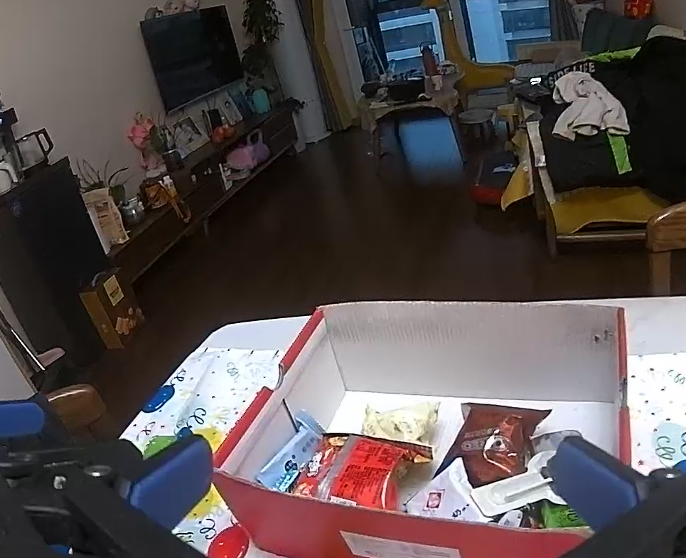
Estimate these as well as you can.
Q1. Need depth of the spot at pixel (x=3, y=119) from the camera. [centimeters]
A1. The camera is 208.7 centimeters from the spot at pixel (x=3, y=119).

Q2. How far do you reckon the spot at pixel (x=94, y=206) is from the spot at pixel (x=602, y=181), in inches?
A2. 91.6 inches

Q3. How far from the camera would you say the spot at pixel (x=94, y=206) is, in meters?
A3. The spot at pixel (x=94, y=206) sits about 2.486 meters away.

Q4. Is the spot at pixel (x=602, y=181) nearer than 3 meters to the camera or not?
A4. Yes.

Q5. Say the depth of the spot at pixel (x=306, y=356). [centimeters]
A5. 47.8 centimeters or so.

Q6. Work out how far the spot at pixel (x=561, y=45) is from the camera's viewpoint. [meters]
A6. Looks like 3.864 meters.

